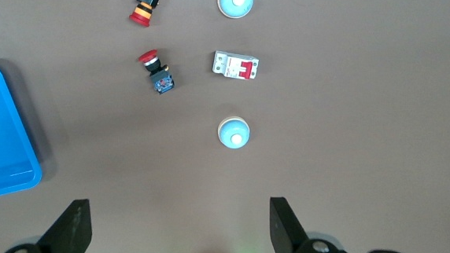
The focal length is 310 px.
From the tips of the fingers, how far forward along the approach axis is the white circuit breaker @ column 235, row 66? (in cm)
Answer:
37.2
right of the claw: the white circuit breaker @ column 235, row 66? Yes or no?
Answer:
Yes
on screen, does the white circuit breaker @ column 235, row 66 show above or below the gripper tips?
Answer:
Above
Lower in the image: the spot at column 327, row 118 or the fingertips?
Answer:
The fingertips
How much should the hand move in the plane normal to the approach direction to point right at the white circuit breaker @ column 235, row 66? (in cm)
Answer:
7.6 to the right; 6.3 up
